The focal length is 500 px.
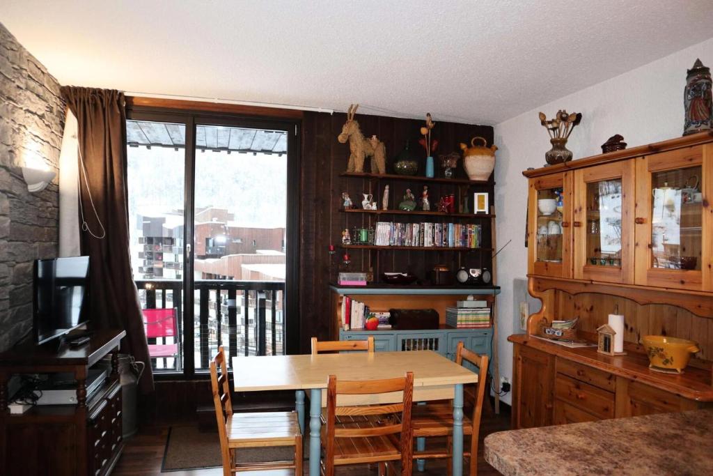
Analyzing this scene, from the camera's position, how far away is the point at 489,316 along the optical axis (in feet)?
14.8

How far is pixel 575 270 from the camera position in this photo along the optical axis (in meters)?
3.20

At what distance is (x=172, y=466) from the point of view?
128 inches

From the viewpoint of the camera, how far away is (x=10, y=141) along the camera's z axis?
117 inches

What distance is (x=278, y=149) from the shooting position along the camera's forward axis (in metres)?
4.53

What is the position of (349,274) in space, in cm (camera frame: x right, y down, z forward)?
(-6, 31, 426)

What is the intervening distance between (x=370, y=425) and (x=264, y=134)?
2.78 m

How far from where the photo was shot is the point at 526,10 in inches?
100

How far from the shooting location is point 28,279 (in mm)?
3238

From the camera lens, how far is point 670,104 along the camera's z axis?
3.06 meters

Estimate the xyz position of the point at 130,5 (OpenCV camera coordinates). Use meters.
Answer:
(-1.15, -1.18, 2.55)

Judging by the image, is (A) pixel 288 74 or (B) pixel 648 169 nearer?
(B) pixel 648 169

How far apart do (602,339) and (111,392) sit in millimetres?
3082

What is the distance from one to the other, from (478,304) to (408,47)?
7.91ft

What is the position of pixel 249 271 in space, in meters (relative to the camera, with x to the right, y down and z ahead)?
(-0.97, 0.30, 4.55)

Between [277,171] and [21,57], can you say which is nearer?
[21,57]

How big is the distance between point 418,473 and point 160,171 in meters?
3.13

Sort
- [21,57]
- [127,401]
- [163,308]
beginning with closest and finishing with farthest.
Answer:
[21,57], [127,401], [163,308]

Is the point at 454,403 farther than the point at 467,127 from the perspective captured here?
No

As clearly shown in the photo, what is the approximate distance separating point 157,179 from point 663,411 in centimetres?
395

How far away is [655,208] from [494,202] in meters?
2.16

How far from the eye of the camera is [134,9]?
102 inches

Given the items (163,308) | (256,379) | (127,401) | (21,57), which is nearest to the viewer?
(256,379)
